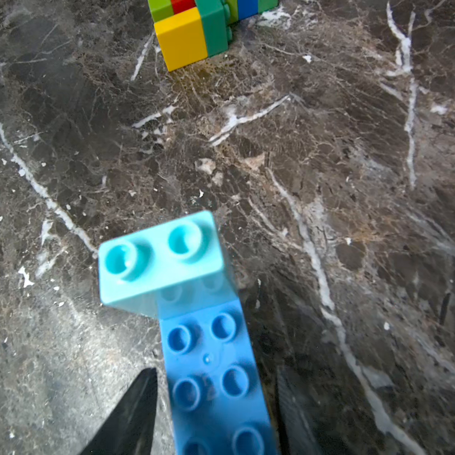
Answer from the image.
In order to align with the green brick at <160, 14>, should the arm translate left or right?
left
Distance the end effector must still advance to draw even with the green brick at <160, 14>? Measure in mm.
218
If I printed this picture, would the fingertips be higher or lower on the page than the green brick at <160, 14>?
lower
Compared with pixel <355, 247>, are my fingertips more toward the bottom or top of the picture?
bottom
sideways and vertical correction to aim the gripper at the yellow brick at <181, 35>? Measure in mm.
left: 27; up: 130
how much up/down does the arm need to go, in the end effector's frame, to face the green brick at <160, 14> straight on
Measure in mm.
up: 148
